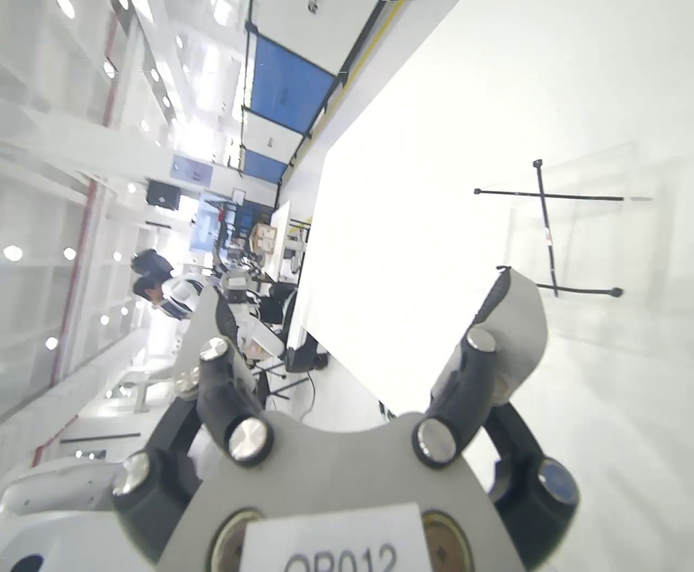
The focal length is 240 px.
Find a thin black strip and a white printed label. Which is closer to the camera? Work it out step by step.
Thin black strip: at (126, 435), depth ≈ 378.5 cm
White printed label: at (384, 539), depth ≈ 4.3 cm
Comparison: 4.3 < 378.5
Closer: white printed label
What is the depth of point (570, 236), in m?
0.188
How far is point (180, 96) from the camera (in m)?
3.919
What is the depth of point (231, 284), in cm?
62.7
